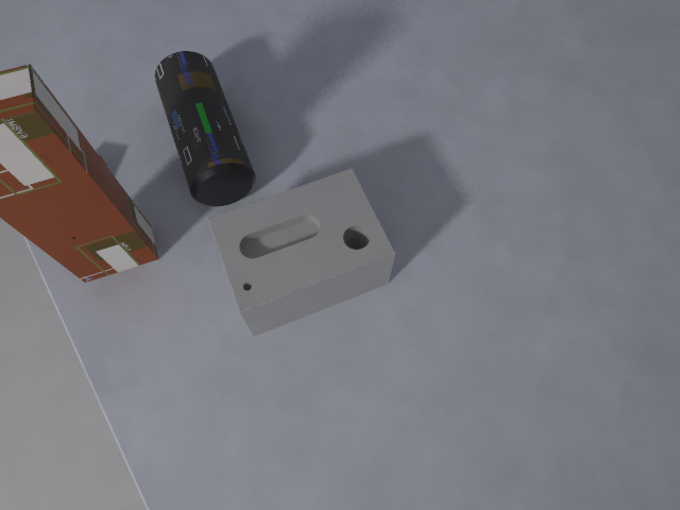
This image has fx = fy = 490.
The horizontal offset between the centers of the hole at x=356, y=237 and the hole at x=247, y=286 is 8 cm.
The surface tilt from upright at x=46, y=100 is 0°.
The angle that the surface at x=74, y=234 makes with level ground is 90°.
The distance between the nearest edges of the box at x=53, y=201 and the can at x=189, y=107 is 4 cm.
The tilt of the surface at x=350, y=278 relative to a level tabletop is 90°.
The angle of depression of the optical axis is 65°.
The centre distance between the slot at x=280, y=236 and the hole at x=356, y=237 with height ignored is 5 cm.
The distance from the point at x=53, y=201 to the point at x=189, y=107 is 14 cm.
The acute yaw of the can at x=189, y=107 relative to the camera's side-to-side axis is 68°.
